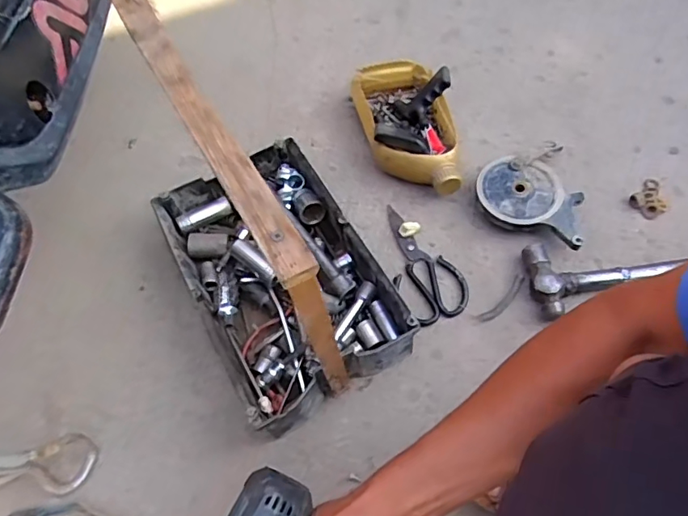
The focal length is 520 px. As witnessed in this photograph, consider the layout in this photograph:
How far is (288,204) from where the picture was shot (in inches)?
30.25

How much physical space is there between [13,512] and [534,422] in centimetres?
58.1

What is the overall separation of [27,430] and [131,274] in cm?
22.7

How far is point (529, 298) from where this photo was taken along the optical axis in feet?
2.25

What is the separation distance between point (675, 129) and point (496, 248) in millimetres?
341

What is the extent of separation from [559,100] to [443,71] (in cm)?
21.0

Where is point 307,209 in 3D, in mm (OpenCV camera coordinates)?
(-50, -69, 744)

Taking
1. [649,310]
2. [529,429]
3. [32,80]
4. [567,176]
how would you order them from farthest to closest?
[567,176]
[32,80]
[529,429]
[649,310]

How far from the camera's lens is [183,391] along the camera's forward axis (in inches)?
26.71

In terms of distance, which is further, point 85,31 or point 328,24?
point 328,24

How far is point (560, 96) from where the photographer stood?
822mm

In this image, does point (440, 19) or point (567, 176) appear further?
point (440, 19)

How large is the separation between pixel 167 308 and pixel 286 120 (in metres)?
0.36

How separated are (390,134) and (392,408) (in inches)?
14.96

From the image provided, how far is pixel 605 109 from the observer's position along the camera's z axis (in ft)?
2.61

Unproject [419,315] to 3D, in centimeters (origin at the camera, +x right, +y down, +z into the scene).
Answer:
(10.3, 7.8, 69.6)

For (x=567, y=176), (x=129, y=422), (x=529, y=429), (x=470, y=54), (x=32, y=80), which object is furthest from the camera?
(x=470, y=54)

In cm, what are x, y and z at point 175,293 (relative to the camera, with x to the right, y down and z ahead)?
(-23.4, 5.0, 75.3)

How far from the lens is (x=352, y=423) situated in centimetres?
64.4

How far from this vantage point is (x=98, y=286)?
29.88 inches

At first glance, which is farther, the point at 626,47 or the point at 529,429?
the point at 626,47

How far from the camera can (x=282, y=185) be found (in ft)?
2.55

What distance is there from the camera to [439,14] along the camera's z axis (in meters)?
0.91
